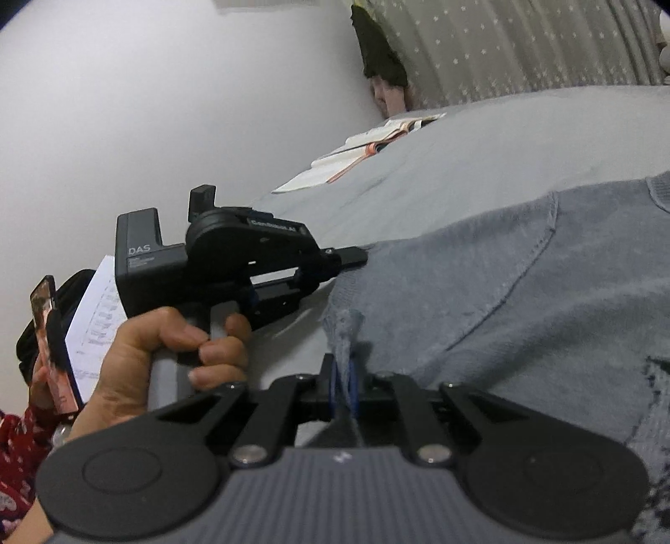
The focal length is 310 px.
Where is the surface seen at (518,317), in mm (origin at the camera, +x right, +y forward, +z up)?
(90, 142, -15)

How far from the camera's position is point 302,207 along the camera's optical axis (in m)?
0.624

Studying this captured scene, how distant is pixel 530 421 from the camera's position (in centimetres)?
6.3

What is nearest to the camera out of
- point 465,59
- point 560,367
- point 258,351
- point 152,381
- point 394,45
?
point 560,367

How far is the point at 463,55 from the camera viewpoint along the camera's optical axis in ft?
5.160

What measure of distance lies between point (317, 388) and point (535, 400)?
9.3 centimetres

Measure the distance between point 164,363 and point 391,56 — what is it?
236.1 centimetres

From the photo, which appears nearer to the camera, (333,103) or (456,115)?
(456,115)

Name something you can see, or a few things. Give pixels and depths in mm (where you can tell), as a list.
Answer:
- grey knit sweater (523, 285): 156 mm
- phone (52, 347)
- open book (359, 151): 877 mm

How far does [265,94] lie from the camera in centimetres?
153.9

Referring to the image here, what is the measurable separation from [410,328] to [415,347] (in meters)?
0.016

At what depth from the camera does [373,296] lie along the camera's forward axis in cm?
20.4

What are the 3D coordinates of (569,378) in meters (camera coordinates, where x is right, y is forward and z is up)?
(0.100, 0.107, -0.040)

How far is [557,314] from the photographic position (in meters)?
0.124

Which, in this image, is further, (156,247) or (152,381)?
(156,247)

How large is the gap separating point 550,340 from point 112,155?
1.681m

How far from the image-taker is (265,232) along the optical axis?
0.199 m

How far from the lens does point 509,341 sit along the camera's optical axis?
131 millimetres
